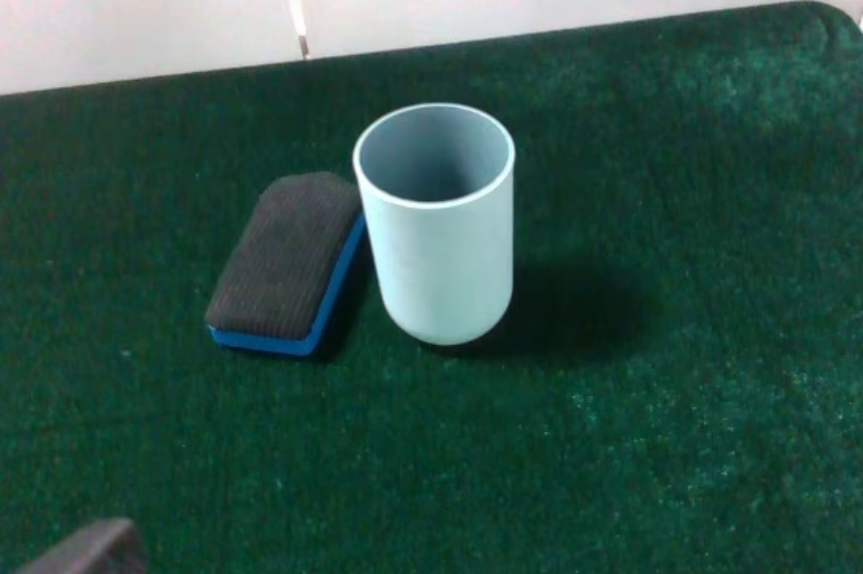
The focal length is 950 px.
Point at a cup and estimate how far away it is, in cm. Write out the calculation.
Pixel: (434, 164)
Edges: (433, 103), (433, 343)
Size in the image = 343 - 103 = 240 px
Real size: about 11.6 cm
Depth = focal length * real size / size in the image = 950 * 11.6 / 240 = 45.9 cm
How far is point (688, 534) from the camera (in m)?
0.415
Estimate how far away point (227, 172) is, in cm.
57.4
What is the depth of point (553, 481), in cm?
43.2
